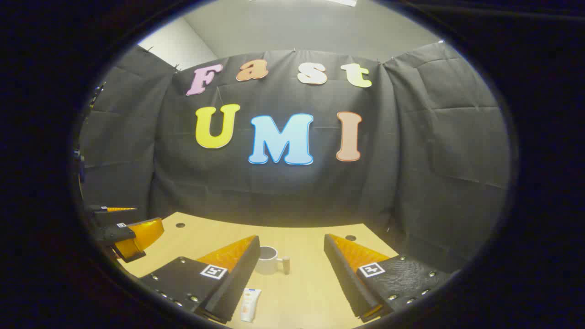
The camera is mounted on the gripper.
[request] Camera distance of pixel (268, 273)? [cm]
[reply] I'd estimate 35 cm.
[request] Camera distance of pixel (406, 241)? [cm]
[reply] I'd estimate 59 cm.
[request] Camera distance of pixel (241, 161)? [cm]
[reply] I'd estimate 79 cm.
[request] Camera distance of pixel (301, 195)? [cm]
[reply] I'd estimate 76 cm.
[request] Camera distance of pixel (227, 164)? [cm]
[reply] I'd estimate 80 cm.
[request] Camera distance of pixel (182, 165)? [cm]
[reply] I'd estimate 82 cm.
